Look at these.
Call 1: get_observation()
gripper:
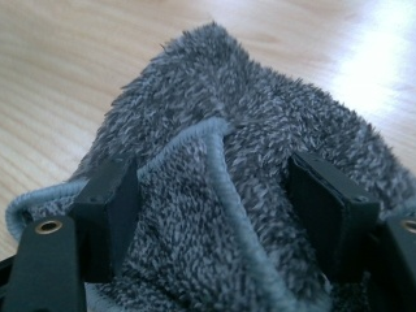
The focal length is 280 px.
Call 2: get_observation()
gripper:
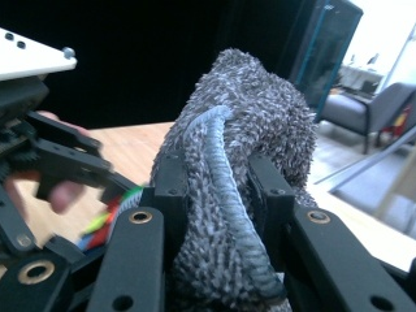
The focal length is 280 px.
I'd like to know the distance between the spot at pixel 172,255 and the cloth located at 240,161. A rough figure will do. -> 4cm
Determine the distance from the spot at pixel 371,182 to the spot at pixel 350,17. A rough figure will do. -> 126cm
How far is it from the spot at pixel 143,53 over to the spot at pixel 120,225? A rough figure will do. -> 112cm
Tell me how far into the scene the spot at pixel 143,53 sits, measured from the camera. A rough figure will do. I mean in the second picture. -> 108cm
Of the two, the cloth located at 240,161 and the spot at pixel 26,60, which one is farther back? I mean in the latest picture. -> the spot at pixel 26,60
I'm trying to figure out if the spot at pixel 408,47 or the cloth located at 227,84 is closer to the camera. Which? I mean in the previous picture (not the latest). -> the cloth located at 227,84
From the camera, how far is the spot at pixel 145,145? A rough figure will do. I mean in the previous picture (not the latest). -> 12cm
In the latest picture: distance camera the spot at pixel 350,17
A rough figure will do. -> 164cm
